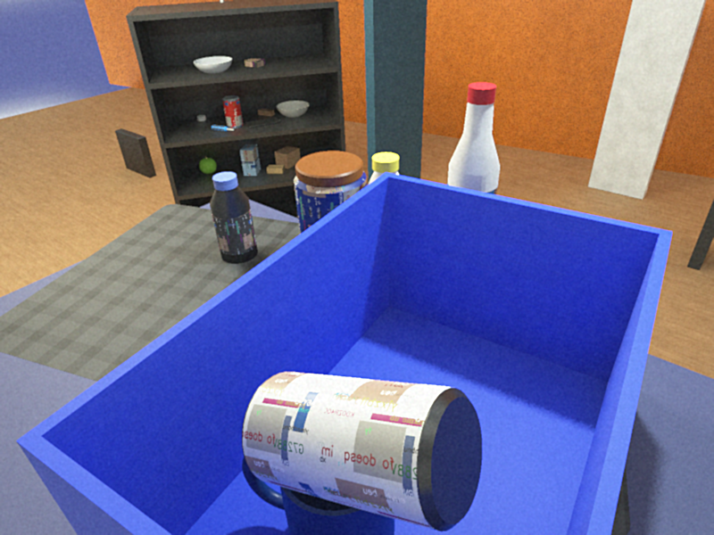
The can at (368, 445) appears at a camera distance of 23.4 centimeters.
Out of point (345, 362) and the bottle at (232, 220), the one further from the camera is the bottle at (232, 220).
Measured from the camera, the closer of point (362, 450) and point (444, 332) is point (362, 450).
The actual distance between the bottle at (232, 220) and the can at (368, 445) is close to 47.8 centimeters.
